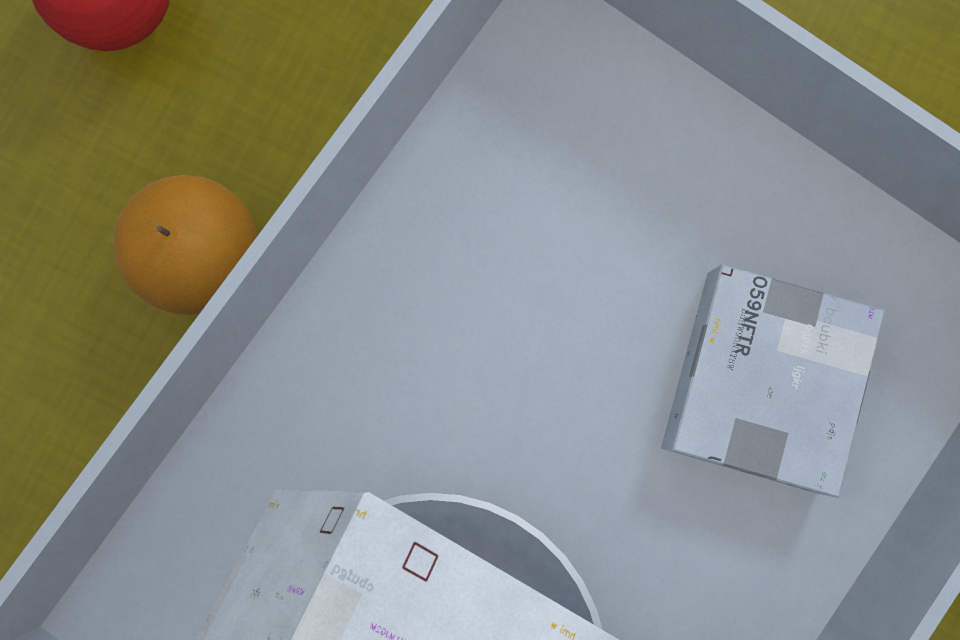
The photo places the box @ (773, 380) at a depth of 42.5 cm.
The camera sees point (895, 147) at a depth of 42.1 cm.
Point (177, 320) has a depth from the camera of 45.9 cm.
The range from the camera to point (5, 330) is 45.9 cm.
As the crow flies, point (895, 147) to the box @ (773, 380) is 11.2 cm.
